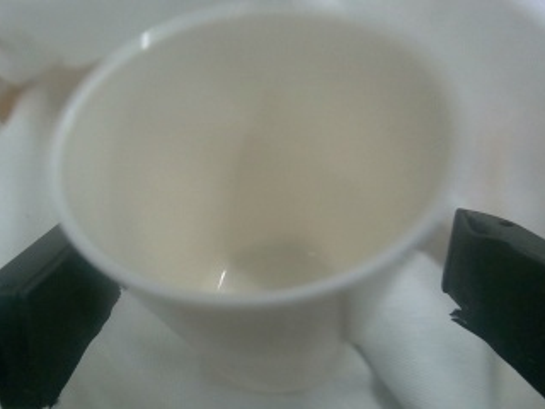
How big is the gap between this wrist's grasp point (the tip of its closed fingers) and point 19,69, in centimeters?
12.7

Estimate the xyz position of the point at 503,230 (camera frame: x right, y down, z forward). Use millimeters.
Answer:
(45, 5, 76)

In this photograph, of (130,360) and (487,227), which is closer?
(487,227)

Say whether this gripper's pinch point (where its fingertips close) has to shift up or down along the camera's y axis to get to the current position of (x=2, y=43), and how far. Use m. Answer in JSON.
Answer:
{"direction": "up", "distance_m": 0.069}

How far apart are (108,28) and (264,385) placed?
152 mm

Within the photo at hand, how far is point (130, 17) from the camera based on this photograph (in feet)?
0.479

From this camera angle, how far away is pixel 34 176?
14.5 centimetres

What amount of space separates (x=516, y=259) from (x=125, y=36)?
157 mm

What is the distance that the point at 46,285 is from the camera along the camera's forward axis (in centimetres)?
6.0

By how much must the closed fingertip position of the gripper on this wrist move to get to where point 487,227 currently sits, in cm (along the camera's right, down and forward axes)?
(4.2, -0.2, -3.5)

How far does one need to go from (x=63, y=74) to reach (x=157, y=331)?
0.118 m

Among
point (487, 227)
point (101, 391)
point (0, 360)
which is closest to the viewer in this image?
point (0, 360)

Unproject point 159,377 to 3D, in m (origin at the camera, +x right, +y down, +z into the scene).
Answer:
(-0.042, 0.064, 0.133)

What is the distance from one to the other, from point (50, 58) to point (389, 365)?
0.589 ft

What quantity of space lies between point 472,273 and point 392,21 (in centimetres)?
11.8

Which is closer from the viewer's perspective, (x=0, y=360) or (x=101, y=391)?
(x=0, y=360)

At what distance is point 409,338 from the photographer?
0.137 m

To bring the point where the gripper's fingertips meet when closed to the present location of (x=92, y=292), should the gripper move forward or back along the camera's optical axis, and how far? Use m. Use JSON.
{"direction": "back", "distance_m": 0.041}

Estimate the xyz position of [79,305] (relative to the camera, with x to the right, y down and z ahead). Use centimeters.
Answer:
(-3.7, 1.9, 6.8)

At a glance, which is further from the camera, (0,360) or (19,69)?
(19,69)

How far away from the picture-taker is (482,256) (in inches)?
2.99

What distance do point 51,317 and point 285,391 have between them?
0.096 m

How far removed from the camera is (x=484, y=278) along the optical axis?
0.249 feet

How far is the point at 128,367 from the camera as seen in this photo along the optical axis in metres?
0.133

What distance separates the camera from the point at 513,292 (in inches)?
2.82

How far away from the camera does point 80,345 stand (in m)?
0.069

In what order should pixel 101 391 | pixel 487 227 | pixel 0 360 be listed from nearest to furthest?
pixel 0 360 < pixel 487 227 < pixel 101 391
